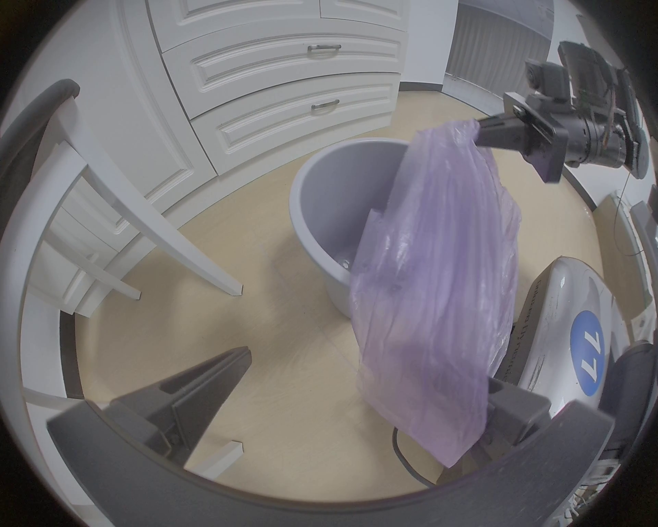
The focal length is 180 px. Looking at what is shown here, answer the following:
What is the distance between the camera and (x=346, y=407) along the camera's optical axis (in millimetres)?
266

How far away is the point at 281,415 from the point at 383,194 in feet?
1.420

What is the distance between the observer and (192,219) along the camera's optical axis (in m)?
0.481

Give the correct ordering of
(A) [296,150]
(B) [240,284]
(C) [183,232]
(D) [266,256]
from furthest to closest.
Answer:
(A) [296,150], (C) [183,232], (D) [266,256], (B) [240,284]

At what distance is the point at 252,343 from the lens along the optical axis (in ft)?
1.057

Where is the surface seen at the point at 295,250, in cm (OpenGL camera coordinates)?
(-7.8, 3.3, -41.4)

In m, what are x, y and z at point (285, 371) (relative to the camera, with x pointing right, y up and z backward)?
(-0.082, -0.203, -0.299)

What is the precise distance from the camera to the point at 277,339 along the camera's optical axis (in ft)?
1.070

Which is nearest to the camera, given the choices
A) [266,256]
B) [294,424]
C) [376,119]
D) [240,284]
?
[294,424]

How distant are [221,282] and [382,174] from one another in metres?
0.332

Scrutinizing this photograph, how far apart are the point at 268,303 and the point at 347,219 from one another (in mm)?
233

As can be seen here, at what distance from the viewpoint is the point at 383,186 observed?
0.853ft

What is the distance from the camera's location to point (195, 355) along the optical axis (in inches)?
12.07

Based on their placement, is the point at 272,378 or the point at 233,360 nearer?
the point at 233,360

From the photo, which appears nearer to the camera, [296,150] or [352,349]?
[352,349]

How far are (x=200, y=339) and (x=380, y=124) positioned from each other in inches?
40.04

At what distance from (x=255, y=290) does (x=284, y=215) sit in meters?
0.213

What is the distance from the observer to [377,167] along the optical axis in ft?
0.770

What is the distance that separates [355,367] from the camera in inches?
11.74

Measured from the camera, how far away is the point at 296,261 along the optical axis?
40.1cm

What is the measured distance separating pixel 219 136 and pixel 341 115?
1.391 ft

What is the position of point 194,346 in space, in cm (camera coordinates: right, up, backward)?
(-30.1, -18.3, -31.6)

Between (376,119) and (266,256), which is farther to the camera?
(376,119)
